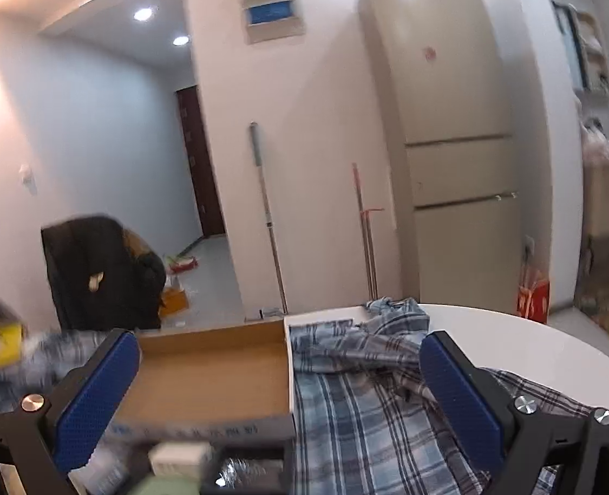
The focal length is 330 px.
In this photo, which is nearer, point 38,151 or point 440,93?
point 440,93

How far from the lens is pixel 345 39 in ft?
4.98

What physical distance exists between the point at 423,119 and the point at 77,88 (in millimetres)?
2667

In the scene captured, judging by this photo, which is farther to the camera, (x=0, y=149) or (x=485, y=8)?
(x=0, y=149)

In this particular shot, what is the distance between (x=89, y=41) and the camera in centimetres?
215.7

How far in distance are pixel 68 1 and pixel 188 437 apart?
8.856ft

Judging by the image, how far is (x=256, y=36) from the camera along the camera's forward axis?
1.54 m

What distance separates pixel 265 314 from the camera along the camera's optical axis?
1976 millimetres

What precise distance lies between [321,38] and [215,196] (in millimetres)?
3241

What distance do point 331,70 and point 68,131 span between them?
6.672ft

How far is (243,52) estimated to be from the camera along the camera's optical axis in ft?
5.16

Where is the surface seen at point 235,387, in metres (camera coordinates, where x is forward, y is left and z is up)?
(0.386, 0.084, -0.176)

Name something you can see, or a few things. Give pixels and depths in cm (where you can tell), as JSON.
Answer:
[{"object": "dark flat case", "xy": [248, 475], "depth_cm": 22.6}, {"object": "yellow box", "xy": [0, 339], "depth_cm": 45.4}, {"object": "small white block", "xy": [179, 457], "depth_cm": 24.4}, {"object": "white round table", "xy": [565, 350]}, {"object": "dark chair", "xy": [99, 272], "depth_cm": 140.6}]

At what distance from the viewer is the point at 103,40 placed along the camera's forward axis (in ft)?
7.42

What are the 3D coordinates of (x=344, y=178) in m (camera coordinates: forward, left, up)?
(1.728, -0.211, 0.360)

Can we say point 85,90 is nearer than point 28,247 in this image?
No

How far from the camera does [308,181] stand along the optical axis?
5.728ft

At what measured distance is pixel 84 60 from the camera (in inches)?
84.47
